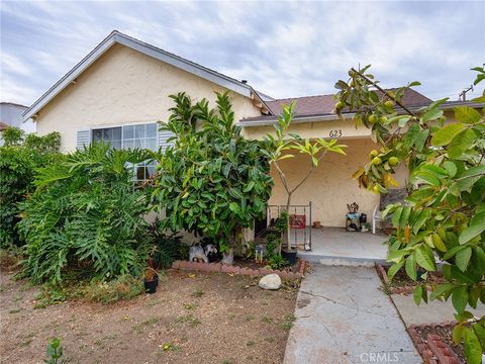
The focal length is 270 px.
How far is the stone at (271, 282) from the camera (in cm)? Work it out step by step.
Edge pixels: (258, 282), (281, 282)
True span ≈ 38.7 cm
Span in the image = 281 - 258 = 23 px
Distance = focal length × true span / span in the image = 270 × 38.7 / 23 = 454.3 cm
